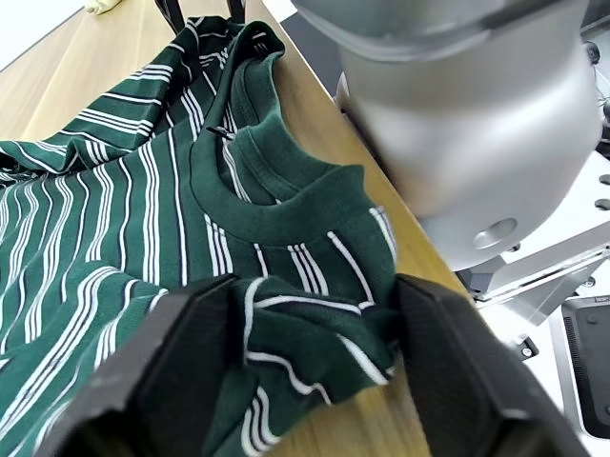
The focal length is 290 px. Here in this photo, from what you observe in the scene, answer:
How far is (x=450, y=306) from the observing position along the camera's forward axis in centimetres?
6.7

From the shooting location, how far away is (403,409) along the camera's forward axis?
0.083 m

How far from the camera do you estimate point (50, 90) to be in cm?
37.3

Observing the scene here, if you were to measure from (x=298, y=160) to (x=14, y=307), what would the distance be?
180mm

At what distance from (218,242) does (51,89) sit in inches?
17.46

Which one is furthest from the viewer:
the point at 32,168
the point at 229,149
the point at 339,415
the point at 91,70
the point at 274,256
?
the point at 91,70

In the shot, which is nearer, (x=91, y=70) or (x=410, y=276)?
(x=410, y=276)

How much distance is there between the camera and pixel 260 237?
0.386 feet

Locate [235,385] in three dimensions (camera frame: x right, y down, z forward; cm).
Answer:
(-2.1, 4.0, 8.4)

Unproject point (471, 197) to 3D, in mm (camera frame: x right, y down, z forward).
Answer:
(67, -21, 120)

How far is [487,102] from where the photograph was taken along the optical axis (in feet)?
0.315

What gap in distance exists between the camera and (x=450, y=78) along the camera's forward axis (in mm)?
91

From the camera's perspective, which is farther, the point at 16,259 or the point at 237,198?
the point at 16,259

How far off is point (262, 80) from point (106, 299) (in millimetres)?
145

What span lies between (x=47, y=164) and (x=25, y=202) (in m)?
0.041

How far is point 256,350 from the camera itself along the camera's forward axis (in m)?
0.082

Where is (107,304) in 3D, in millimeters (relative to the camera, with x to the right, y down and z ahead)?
(-92, 25, 131)

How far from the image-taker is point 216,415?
0.082 meters

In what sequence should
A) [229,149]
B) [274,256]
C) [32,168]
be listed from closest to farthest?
[274,256] < [229,149] < [32,168]

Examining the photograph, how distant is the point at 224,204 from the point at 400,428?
0.370 feet

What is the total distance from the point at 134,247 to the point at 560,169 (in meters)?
0.196

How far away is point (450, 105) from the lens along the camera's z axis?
9.8 centimetres

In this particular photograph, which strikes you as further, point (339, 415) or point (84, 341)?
point (84, 341)
